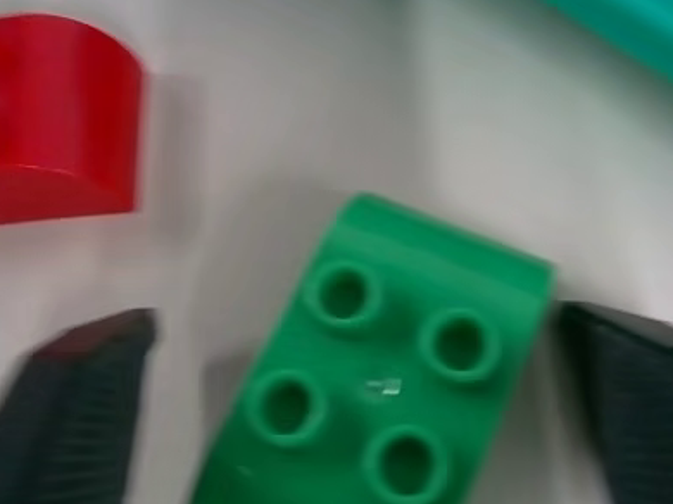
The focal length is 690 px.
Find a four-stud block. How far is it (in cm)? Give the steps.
Location: (371, 430)
Edge pixels: (249, 371), (477, 473)
Size in pixels = sqrt((477 - 249)^2 + (473 - 371)^2) = 250 px
Physical size: about 3.1 cm
Depth = focal length * physical size / size in pixels = 690 * 3.1 / 250 = 8.6 cm
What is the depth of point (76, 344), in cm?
7.8
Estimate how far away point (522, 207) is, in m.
0.110
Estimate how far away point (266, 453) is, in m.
0.083
